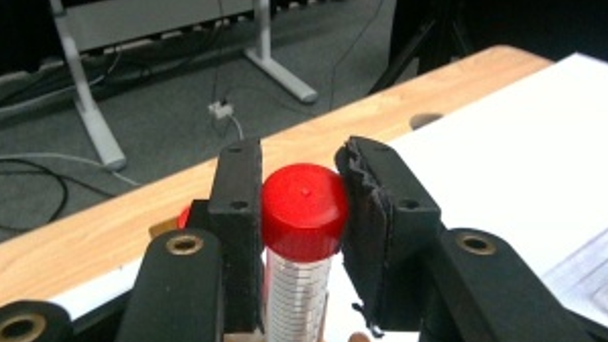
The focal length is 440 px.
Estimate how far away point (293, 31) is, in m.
2.163
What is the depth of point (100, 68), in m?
1.855
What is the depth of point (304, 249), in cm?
8.7
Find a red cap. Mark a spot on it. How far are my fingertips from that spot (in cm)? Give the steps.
Where the fingertips would meet: at (302, 186), depth ≈ 11.2 cm
Red cap: at (306, 208), depth ≈ 8.6 cm
Forward = object depth - fingertip depth = 8.6 - 11.2 = -2.6 cm
Right of the fingertips ≈ -0.2 cm
Down from the fingertips ≈ 0.3 cm
Straight-line distance = sqrt(forward^2 + right^2 + down^2) = sqrt((-2.6)^2 + (-0.2)^2 + 0.3^2) = 2.6 cm
